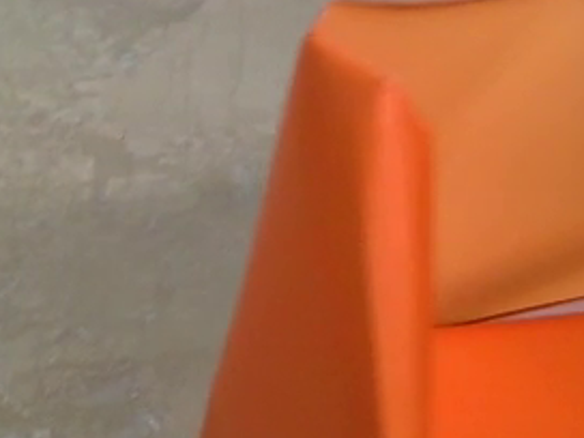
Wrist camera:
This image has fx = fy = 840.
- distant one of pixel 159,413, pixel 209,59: Pixel 209,59.
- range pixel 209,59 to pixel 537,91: 342 mm.
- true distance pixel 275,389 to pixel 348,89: 35 mm.
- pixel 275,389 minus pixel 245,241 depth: -273 mm.
